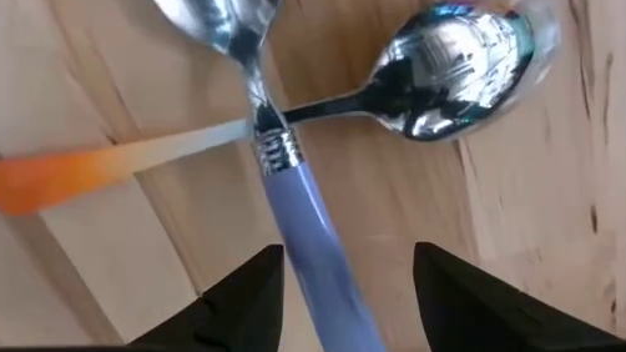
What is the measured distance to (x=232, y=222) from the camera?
13.3 cm

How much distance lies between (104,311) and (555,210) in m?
0.162

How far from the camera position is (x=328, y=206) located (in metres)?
0.130

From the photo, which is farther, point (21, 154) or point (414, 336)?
point (414, 336)

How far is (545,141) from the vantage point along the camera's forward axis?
12.0 cm

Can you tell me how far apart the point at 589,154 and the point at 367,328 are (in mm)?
85

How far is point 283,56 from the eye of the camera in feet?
0.372

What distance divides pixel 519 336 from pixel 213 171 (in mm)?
95

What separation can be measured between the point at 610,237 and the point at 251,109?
123mm

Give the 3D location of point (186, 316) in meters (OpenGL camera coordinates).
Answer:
(-0.021, -0.023, -0.065)

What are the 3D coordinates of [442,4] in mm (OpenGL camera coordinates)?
(32, 42, -100)

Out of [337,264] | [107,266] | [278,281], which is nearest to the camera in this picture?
[278,281]

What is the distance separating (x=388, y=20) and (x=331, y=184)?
0.050m

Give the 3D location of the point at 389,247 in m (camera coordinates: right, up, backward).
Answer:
(0.026, -0.024, -0.135)

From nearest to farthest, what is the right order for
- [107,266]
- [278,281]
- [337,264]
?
[278,281], [337,264], [107,266]

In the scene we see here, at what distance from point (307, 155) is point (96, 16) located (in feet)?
0.227

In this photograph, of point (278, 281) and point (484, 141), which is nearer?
point (278, 281)

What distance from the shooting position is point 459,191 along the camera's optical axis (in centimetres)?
12.7

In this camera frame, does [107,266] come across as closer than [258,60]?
No

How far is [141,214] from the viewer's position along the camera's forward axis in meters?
0.133

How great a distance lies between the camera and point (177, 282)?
0.469 ft

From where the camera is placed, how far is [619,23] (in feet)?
0.354

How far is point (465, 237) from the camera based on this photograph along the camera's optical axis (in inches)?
5.24
